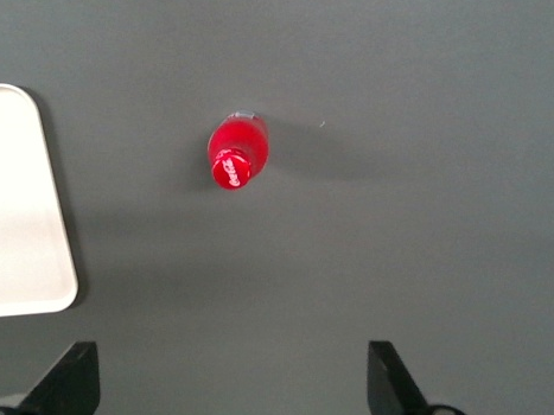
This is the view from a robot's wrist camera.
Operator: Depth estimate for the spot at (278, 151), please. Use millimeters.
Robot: 500 mm
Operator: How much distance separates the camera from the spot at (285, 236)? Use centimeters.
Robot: 52.7 cm
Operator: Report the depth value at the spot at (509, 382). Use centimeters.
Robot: 59.2 cm
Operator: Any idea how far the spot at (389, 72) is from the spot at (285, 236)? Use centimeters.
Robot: 21.1 cm
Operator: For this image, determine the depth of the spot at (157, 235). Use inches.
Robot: 20.5 in
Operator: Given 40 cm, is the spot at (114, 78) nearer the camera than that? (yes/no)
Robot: no
